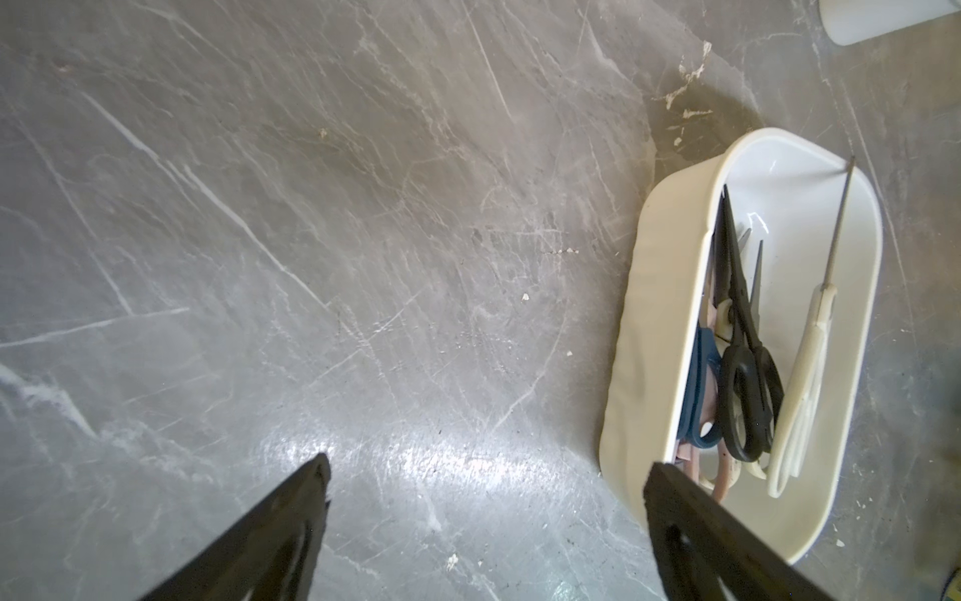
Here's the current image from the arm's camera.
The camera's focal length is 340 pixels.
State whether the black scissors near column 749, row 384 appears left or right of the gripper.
right
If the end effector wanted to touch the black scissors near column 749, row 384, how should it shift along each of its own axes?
right by 18.4 cm / down by 7.0 cm / forward by 11.7 cm
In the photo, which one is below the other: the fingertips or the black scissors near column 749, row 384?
the fingertips
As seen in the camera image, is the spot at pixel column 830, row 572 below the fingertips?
yes
